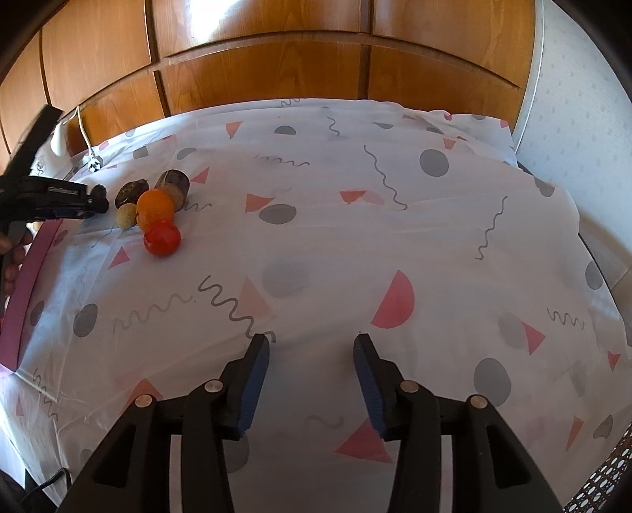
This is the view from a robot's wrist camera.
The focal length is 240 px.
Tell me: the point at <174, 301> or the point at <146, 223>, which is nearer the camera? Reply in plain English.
Comparing the point at <174, 301> with the point at <146, 223>, the nearer to the camera is the point at <174, 301>.
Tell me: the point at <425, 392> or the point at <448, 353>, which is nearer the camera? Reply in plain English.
Comparing the point at <425, 392> with the point at <448, 353>, the nearer to the camera is the point at <425, 392>.
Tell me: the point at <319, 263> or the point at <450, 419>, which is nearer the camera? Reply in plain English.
Comparing the point at <319, 263> with the point at <450, 419>, the nearer to the camera is the point at <450, 419>.
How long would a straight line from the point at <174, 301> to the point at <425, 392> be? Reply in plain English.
The point at <174, 301> and the point at <425, 392> are 15.1 cm apart.
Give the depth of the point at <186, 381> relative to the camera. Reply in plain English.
From the look of it, the point at <186, 381> is 11.0 cm from the camera.
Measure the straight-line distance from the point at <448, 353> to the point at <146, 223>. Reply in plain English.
Going straight from the point at <448, 353> to the point at <146, 223> covers 23.8 cm.
